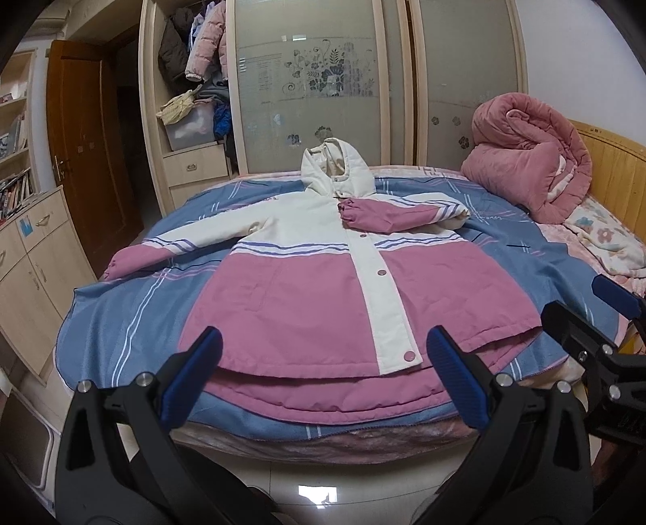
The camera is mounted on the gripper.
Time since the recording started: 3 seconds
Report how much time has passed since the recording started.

3 seconds have passed since the recording started.

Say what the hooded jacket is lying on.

The hooded jacket is lying on the bed, on top of a blue cover.

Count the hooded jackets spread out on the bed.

One jacket.

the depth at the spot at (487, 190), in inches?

36.6 inches

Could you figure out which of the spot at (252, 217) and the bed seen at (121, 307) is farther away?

The spot at (252, 217)

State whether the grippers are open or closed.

They are open.

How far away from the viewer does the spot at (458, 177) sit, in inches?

43.6 inches

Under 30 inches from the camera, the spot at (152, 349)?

Yes

